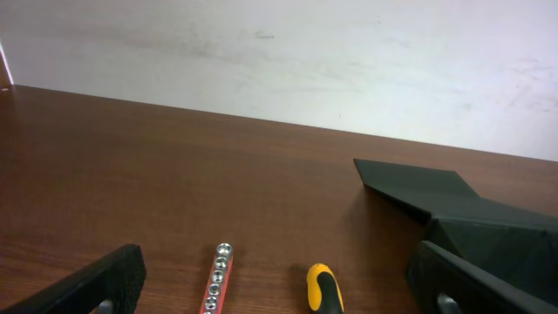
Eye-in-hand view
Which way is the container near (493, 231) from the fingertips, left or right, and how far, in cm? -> right 21.6 cm
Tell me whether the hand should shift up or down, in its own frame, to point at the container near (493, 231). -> down
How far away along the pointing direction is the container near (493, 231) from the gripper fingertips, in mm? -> 152 mm
